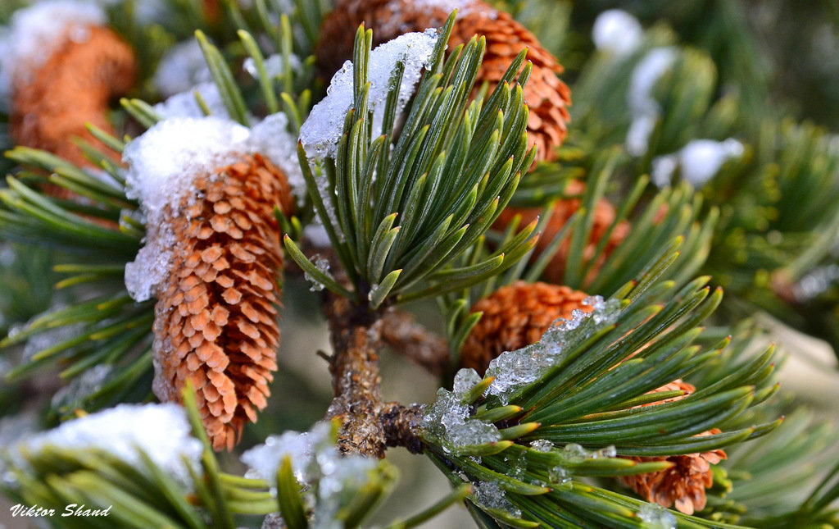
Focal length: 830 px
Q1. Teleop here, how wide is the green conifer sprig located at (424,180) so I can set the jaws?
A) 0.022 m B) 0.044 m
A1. B

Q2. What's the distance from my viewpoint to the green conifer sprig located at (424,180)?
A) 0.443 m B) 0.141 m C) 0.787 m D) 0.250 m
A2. B

